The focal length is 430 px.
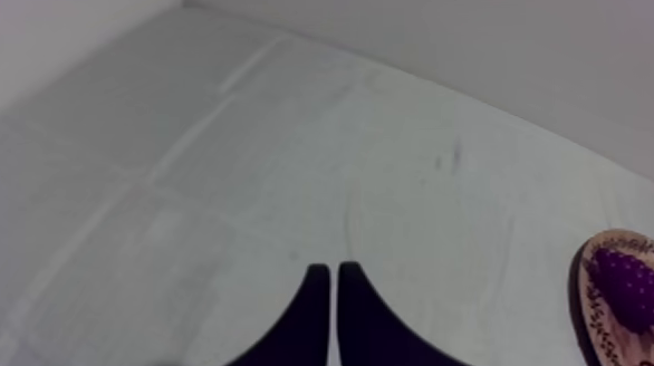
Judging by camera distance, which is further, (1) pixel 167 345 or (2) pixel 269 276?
(2) pixel 269 276

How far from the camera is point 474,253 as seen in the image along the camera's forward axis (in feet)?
1.32

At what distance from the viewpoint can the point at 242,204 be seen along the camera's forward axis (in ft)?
1.27

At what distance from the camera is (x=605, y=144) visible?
0.62 meters

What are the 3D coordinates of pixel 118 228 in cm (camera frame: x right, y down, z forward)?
(-17.6, 3.8, 33.5)

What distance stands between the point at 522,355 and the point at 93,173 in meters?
0.43

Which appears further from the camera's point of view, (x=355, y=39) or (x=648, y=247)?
(x=355, y=39)

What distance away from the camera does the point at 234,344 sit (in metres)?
0.28

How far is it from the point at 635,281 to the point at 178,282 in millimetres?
445

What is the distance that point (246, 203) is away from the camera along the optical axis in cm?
39.0

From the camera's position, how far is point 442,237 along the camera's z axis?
1.349 feet

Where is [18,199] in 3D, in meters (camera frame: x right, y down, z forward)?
(-0.286, 0.015, 0.326)

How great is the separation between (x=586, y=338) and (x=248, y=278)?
1.042ft

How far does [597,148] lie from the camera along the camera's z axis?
2.047 ft

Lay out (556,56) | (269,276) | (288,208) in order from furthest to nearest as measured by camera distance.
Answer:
(556,56) > (288,208) > (269,276)

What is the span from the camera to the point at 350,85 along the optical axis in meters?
0.59

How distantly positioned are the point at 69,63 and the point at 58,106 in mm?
96

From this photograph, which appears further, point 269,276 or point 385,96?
point 385,96

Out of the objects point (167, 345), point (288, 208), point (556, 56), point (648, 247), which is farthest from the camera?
point (556, 56)

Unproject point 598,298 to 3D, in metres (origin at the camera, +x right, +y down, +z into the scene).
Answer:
(0.280, 0.119, 0.369)

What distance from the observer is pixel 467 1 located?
1.874 feet

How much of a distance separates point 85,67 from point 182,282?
0.36m

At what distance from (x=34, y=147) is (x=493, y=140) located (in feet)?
1.90
